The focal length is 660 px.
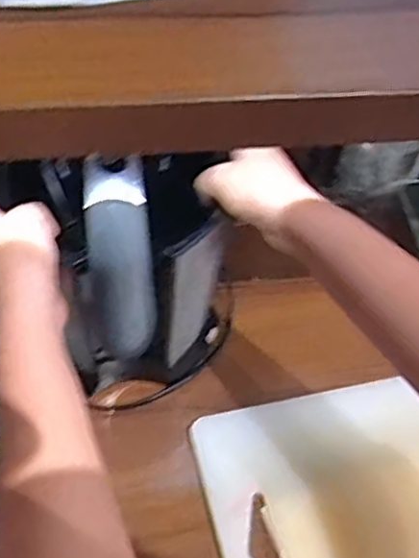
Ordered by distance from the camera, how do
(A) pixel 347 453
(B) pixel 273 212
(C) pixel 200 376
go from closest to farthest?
(B) pixel 273 212
(A) pixel 347 453
(C) pixel 200 376

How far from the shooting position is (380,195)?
0.705 metres

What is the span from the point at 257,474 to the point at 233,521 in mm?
45

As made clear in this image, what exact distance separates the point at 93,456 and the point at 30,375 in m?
0.057

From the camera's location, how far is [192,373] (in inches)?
24.18

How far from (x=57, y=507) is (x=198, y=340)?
12.40 inches

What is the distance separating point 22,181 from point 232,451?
0.920 ft

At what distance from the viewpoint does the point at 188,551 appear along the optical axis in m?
0.516

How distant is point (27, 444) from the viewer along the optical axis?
335 millimetres

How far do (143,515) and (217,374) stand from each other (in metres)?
0.149

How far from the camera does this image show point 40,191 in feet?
1.556

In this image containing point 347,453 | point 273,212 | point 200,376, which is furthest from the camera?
point 200,376

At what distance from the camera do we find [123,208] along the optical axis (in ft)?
1.433

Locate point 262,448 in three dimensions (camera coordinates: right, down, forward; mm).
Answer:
(46, 148, 560)

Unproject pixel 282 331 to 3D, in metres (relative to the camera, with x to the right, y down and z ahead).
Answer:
(0.073, 0.055, 0.662)

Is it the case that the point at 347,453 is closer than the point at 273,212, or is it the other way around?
the point at 273,212

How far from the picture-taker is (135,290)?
42.8 cm

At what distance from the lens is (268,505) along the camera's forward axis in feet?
1.774

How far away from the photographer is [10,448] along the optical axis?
0.331 meters

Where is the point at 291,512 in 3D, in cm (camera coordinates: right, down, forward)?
(6.9, 19.6, 53.6)

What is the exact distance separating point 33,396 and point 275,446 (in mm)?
268
